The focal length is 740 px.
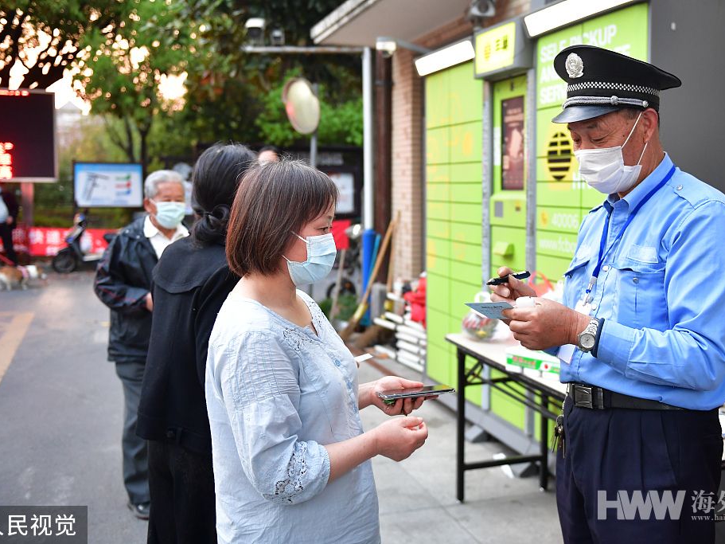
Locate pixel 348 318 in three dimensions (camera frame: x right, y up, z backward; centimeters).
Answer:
(-17, -59, -943)

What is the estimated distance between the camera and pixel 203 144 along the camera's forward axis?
12445 mm

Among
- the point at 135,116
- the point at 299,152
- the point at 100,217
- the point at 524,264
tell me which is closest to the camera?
the point at 135,116

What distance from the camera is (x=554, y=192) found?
15.2 ft

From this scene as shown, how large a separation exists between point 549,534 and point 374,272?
5020 mm

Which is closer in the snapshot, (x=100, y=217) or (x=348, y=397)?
(x=348, y=397)

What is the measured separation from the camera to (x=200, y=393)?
267cm

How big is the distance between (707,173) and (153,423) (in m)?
2.90

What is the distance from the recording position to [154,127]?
9263mm

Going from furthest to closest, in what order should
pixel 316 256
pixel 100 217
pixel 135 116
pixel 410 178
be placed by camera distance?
pixel 100 217 > pixel 410 178 > pixel 135 116 > pixel 316 256

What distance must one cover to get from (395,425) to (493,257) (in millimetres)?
3794

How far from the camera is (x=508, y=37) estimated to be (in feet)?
16.0

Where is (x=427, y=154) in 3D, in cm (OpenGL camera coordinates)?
(60, 108, -675)

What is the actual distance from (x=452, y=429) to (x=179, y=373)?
369cm

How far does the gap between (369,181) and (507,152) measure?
13.3 feet

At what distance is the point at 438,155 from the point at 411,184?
1986 mm

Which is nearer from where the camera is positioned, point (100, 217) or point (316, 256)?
point (316, 256)

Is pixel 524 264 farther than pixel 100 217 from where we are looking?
No

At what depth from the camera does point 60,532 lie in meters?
4.15

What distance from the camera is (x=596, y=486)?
2223mm

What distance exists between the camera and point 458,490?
4.59m

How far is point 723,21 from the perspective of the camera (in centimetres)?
371

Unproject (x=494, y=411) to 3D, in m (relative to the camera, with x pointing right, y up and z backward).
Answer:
(1.00, -1.05, -5.57)
